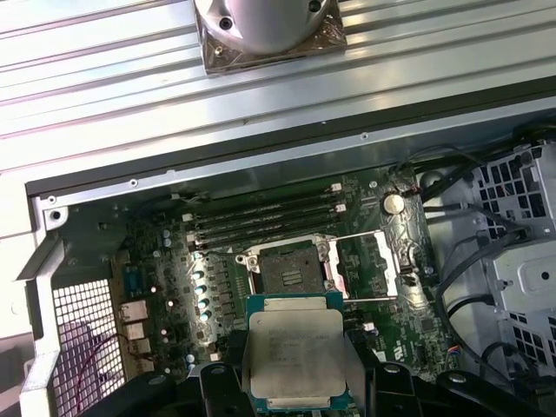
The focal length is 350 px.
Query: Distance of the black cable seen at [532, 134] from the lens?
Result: Roughly 28.3 centimetres
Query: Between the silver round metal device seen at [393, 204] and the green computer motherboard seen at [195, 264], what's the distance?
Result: Roughly 20.7 centimetres
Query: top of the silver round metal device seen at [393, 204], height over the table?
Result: Roughly 1.9 centimetres
